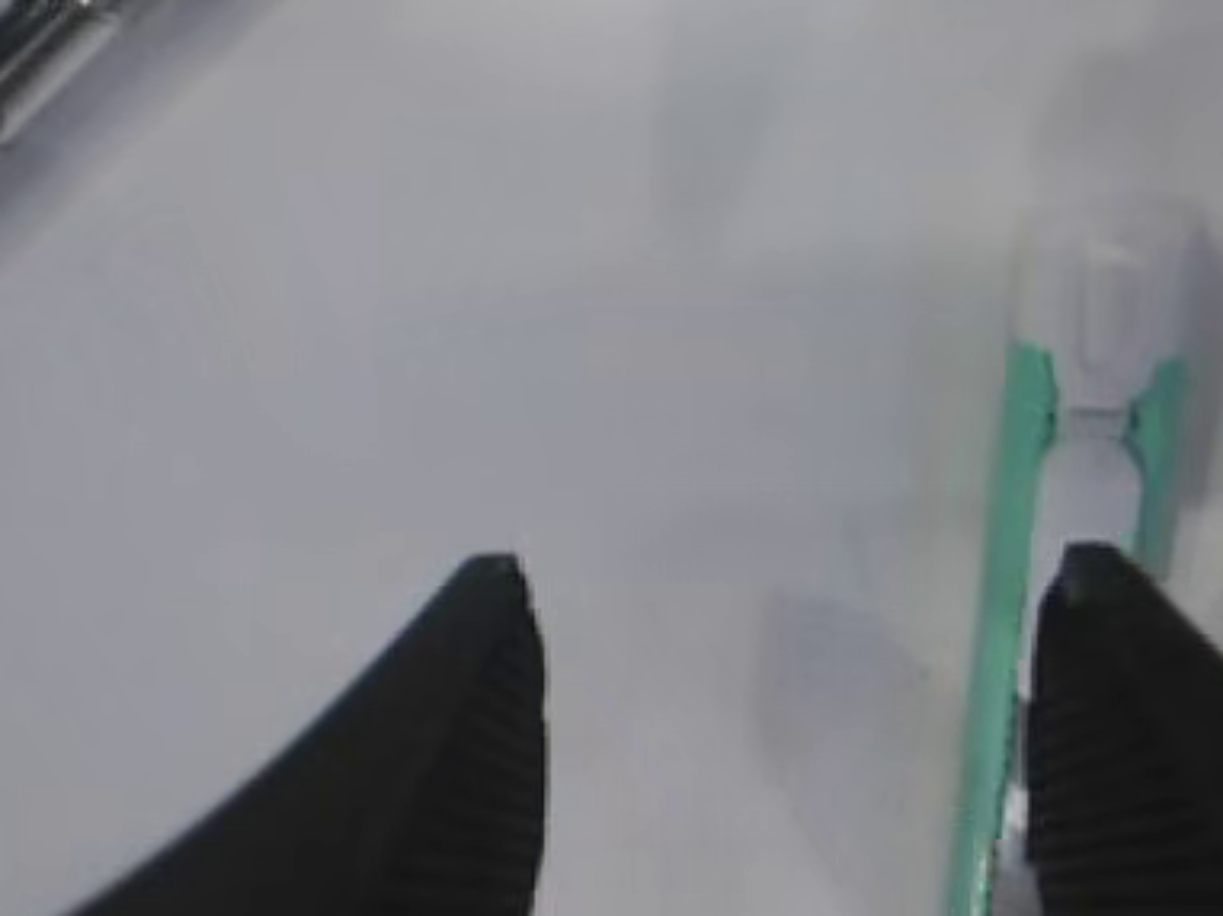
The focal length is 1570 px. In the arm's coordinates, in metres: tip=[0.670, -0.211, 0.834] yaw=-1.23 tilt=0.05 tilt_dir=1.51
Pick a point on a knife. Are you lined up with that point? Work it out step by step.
Knife: pixel (1083, 398)
Spot straight below the gripper: (787, 401)
Gap right in the picture ≈ 0.026 m
Gap up in the picture ≈ 0.007 m
Picture right, in the arm's axes = (cos(yaw), sin(yaw)) = (cos(-1.23), sin(-1.23)) = (0.334, -0.942)
Picture up, in the arm's axes = (-sin(yaw), cos(yaw)) = (0.942, 0.334)
Move = gap right * picture right + gap up * picture up = 0.026 * (0.334, -0.942) + 0.007 * (0.942, 0.334) = (0.015, -0.022) m
Goal = tip + move = (0.670, -0.211) + (0.015, -0.022) = (0.685, -0.233) m
Length of the move = sqrt(0.015^2 + (-0.022)^2) = 0.027 m
Lined up (within 0.02 m)? 0.027 >= 0.02, so no
